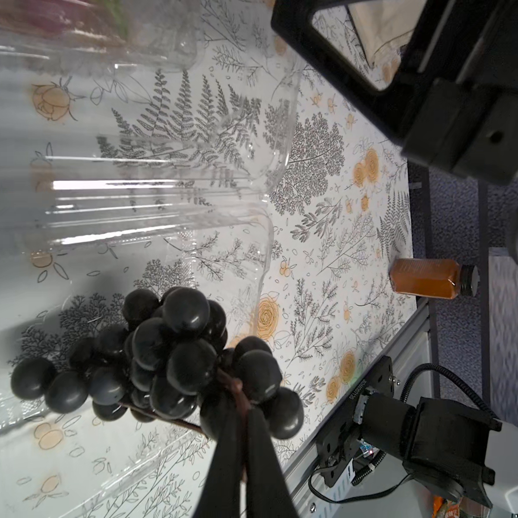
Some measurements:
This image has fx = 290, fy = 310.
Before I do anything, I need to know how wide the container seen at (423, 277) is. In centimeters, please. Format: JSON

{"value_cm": 5.3}

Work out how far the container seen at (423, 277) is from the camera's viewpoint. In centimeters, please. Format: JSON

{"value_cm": 43.3}

